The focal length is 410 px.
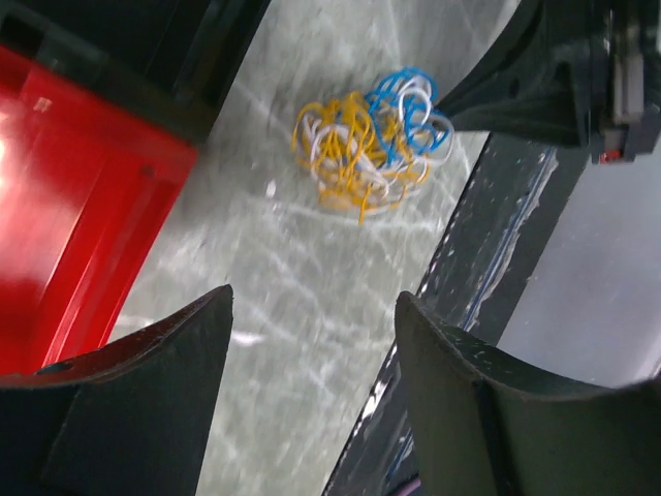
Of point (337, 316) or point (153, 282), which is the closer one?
point (153, 282)

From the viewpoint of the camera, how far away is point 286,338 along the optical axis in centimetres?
24.9

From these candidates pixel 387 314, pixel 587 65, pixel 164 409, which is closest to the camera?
pixel 164 409

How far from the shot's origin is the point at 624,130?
0.154 m

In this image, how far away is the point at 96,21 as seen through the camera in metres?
0.151

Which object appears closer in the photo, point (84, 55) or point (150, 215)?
point (84, 55)

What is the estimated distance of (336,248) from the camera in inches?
9.59

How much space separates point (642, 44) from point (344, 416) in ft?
0.892

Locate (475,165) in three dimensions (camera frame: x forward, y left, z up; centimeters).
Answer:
(28.0, -10.2, 5.9)

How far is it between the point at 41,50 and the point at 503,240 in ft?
1.001

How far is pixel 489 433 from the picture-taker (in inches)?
2.39

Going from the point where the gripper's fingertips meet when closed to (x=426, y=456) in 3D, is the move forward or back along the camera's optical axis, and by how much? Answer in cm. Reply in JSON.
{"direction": "back", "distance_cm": 5.0}

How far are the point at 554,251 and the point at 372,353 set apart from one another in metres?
0.193

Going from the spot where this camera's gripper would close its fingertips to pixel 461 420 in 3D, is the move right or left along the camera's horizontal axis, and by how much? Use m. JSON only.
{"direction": "right", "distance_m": 0.030}

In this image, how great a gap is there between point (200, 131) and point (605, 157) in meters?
0.176

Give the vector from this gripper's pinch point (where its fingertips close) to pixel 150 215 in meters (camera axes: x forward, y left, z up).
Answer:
(0.002, 0.061, 0.031)

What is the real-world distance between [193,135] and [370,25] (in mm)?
118

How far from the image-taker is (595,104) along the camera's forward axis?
0.485 feet

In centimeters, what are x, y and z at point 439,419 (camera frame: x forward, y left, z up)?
(8.7, -2.4, -3.7)

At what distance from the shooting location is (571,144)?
0.198 meters

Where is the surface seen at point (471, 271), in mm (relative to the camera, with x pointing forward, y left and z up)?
(311, -110, -16)

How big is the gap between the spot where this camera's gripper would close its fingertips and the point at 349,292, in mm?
114

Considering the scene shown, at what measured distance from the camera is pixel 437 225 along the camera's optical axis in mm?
279

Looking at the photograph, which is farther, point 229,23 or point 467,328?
point 467,328

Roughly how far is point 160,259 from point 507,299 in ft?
0.914

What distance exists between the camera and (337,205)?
0.234 m

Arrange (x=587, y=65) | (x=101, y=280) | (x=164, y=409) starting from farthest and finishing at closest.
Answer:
(x=101, y=280)
(x=587, y=65)
(x=164, y=409)
